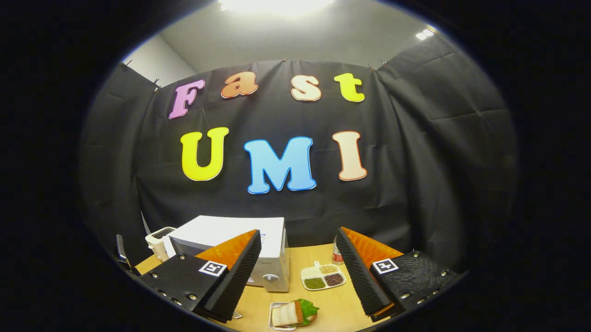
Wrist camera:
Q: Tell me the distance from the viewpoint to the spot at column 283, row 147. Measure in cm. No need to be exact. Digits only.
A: 73
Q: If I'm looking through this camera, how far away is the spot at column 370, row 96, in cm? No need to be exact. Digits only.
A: 77
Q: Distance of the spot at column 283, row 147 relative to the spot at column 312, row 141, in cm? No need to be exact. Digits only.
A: 15
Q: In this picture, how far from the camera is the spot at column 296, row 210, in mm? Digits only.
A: 726
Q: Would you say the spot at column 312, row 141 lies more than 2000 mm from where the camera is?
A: no
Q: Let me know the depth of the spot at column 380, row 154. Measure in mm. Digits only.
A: 747
